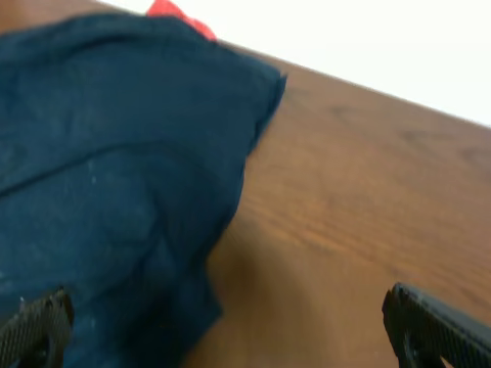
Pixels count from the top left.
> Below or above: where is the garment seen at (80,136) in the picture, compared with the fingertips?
above
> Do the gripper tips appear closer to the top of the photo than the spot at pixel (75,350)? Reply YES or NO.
YES
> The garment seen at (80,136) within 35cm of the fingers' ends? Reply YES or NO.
YES
